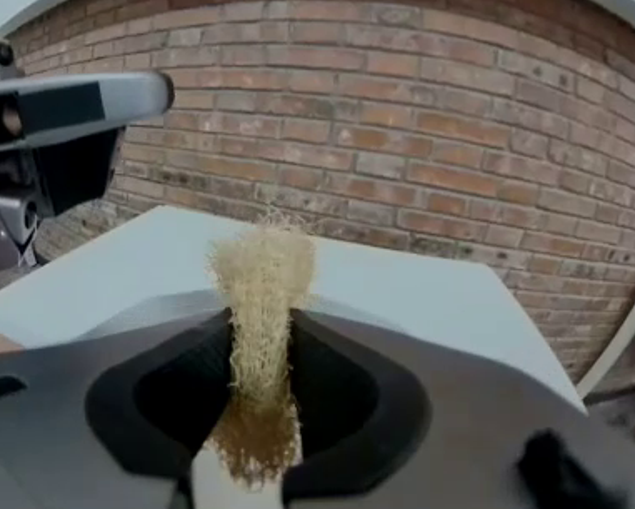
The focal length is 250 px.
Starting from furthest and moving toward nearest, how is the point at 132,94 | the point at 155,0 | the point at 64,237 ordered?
the point at 64,237 → the point at 155,0 → the point at 132,94

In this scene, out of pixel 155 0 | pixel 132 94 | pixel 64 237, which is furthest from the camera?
pixel 64 237

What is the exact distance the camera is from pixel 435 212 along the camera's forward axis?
1.997 ft

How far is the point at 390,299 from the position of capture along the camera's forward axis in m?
0.420

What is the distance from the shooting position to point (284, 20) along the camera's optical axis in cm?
41.3

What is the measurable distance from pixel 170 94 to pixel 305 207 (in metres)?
0.551

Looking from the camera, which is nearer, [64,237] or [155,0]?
[155,0]

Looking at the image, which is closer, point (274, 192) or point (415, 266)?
point (415, 266)

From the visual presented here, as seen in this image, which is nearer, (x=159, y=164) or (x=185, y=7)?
(x=185, y=7)

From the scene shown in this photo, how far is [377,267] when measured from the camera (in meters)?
0.490

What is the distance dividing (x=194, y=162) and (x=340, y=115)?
0.423m

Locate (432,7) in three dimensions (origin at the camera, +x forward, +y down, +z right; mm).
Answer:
(375, -503, 290)

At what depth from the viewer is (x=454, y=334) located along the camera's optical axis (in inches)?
14.59

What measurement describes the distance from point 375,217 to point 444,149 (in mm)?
227

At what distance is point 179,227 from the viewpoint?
481mm

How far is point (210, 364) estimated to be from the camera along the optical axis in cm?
9.0

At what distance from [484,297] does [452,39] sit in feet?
1.735

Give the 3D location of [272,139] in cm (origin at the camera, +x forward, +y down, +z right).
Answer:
(56.0, -27.8, -10.4)

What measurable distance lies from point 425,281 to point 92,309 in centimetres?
52.9

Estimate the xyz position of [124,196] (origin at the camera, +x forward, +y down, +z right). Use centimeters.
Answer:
(70.0, -17.4, -67.4)

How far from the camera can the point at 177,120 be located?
0.555 m

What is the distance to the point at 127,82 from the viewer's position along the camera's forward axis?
73 millimetres

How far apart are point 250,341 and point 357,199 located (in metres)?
0.552
